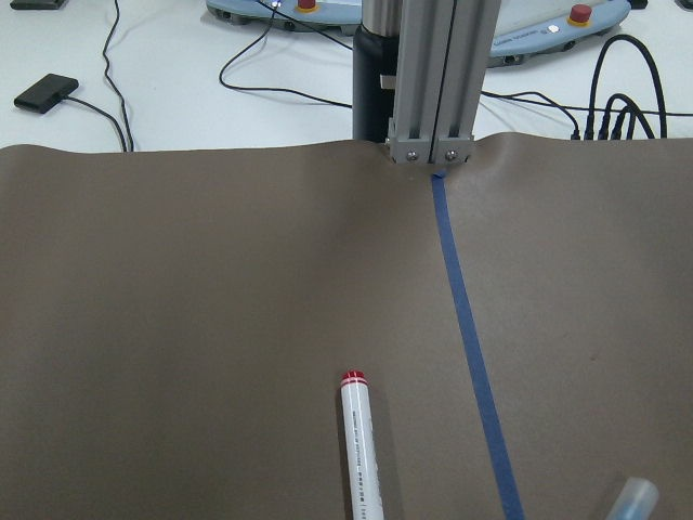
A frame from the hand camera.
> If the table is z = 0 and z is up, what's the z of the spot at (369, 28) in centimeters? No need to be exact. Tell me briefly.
Measured up from the table, the spot at (369, 28) is at 9 centimetres.
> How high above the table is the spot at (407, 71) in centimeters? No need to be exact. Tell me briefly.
The spot at (407, 71) is 9 centimetres above the table.
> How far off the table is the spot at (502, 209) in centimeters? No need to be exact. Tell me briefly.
Measured up from the table, the spot at (502, 209) is at 0 centimetres.
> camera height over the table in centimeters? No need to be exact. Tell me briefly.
The lens's height over the table is 28 centimetres.
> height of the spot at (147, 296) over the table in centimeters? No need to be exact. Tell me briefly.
Measured up from the table, the spot at (147, 296) is at 0 centimetres.
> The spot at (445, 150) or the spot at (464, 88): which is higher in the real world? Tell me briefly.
The one that's higher is the spot at (464, 88).
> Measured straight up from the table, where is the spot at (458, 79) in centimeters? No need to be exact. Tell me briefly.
The spot at (458, 79) is 8 centimetres above the table.
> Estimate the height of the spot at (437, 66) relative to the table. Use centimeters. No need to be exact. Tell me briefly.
Relative to the table, the height of the spot at (437, 66) is 9 centimetres.
